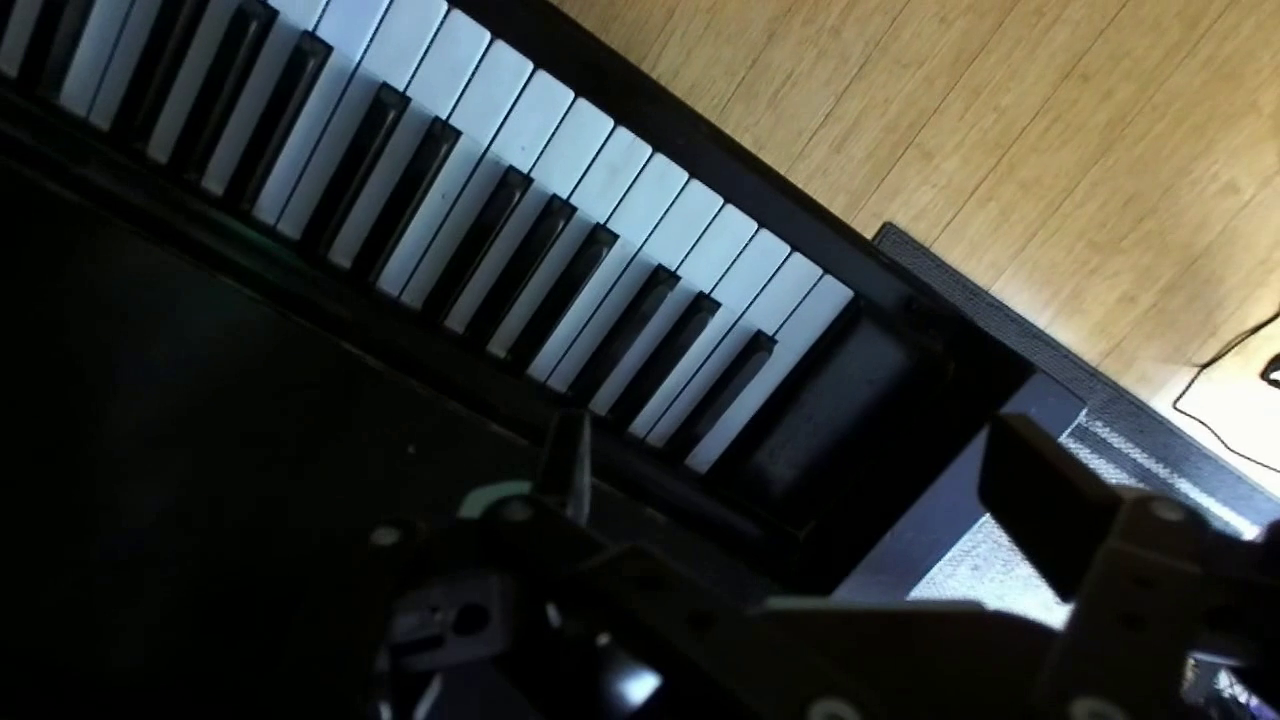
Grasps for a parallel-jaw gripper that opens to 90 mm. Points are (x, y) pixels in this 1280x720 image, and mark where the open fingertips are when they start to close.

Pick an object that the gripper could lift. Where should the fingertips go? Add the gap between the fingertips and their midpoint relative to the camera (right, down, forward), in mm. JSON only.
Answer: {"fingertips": [[622, 299], [656, 326]], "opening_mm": 26, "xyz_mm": [-2, -28, 412]}

